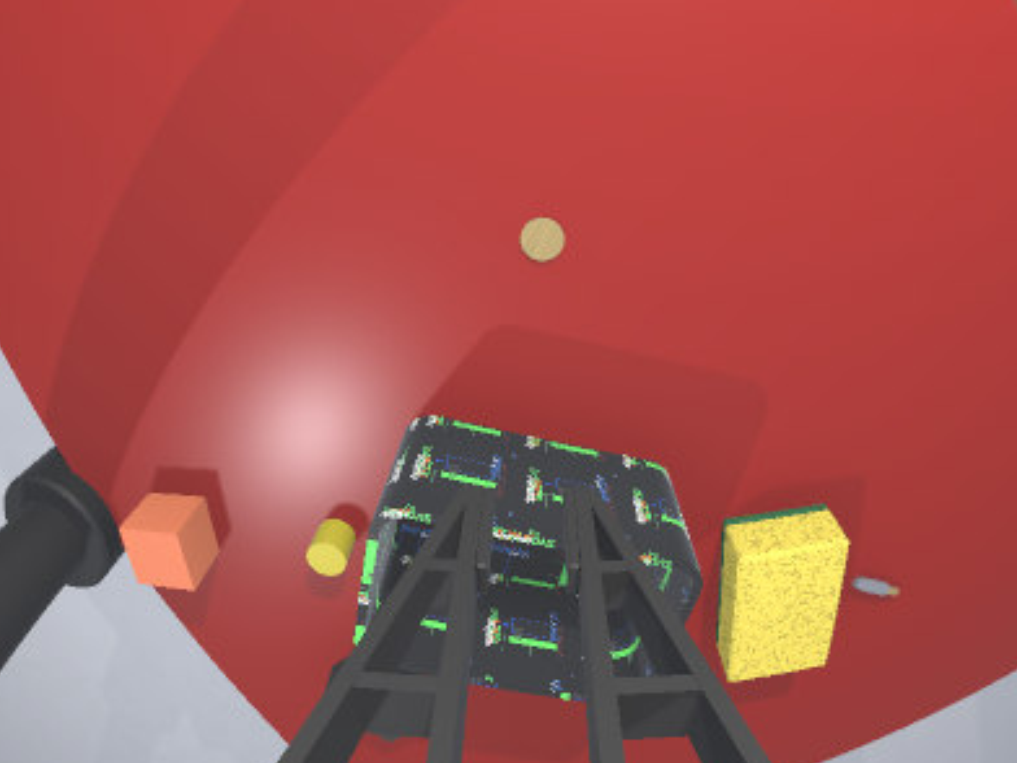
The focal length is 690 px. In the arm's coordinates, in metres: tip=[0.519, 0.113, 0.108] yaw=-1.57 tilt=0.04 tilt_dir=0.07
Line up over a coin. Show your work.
Coin: pixel (543, 240)
Spot straight below the gripper: (531, 260)
Error right in the picture ≈ 0.006 m
Error up in the picture ≈ 0.010 m
Picture right, in the arm's axes = (cos(yaw), sin(yaw)) = (cos(-1.57), sin(-1.57)) = (0.001, -1.000)
Picture up, in the arm's axes = (-sin(yaw), cos(yaw)) = (1.000, 0.001)
Move = error right · picture right + error up · picture up = 0.006 · (0.001, -1.000) + 0.010 · (1.000, 0.001) = (0.010, -0.006) m
Goal = tip + move = (0.519, 0.113) + (0.010, -0.006) = (0.529, 0.107) m
Length of the move = √(0.010² + (-0.006)²) = 0.012 m
Lined up before moving (within 0.02 m)? 0.012 < 0.02, so yes
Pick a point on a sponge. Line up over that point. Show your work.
Sponge: pixel (779, 590)
Spot straight below the gripper: (531, 260)
Error right in the picture ≈ 0.138 m
Error up in the picture ≈ -0.170 m
Picture right, in the arm's axes = (cos(yaw), sin(yaw)) = (cos(-1.57), sin(-1.57)) = (0.001, -1.000)
Picture up, in the arm's axes = (-sin(yaw), cos(yaw)) = (1.000, 0.001)
Move = error right · picture right + error up · picture up = 0.138 · (0.001, -1.000) + (-0.170) · (1.000, 0.001) = (-0.170, -0.138) m
Goal = tip + move = (0.519, 0.113) + (-0.170, -0.138) = (0.349, -0.025) m
Length of the move = √((-0.170)² + (-0.138)²) = 0.219 m
Lined up before moving (within 0.02 m)? 0.219 ≥ 0.02, so no
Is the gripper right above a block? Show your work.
Block: pixel (169, 541)
Spot straight below the gripper: (531, 260)
Error right in the picture ≈ -0.199 m
Error up in the picture ≈ -0.146 m
Picture right, in the arm's axes = (cos(yaw), sin(yaw)) = (cos(-1.57), sin(-1.57)) = (0.001, -1.000)
Picture up, in the arm's axes = (-sin(yaw), cos(yaw)) = (1.000, 0.001)
Move = error right · picture right + error up · picture up = -0.199 · (0.001, -1.000) + (-0.146) · (1.000, 0.001) = (-0.146, 0.199) m
Goal = tip + move = (0.519, 0.113) + (-0.146, 0.199) = (0.373, 0.312) m
Length of the move = √((-0.146)² + 0.199²) = 0.247 m
Lined up (within 0.02 m)? 0.247 ≥ 0.02, so no
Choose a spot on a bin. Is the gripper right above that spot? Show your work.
Bin: pixel (525, 577)
Spot straight below the gripper: (531, 260)
Error right in the picture ≈ -0.002 m
Error up in the picture ≈ -0.185 m
Picture right, in the arm's axes = (cos(yaw), sin(yaw)) = (cos(-1.57), sin(-1.57)) = (0.001, -1.000)
Picture up, in the arm's axes = (-sin(yaw), cos(yaw)) = (1.000, 0.001)
Move = error right · picture right + error up · picture up = -0.002 · (0.001, -1.000) + (-0.185) · (1.000, 0.001) = (-0.185, 0.002) m
Goal = tip + move = (0.519, 0.113) + (-0.185, 0.002) = (0.334, 0.115) m
Length of the move = √((-0.185)² + 0.002²) = 0.185 m
Lined up (within 0.02 m)? 0.185 ≥ 0.02, so no
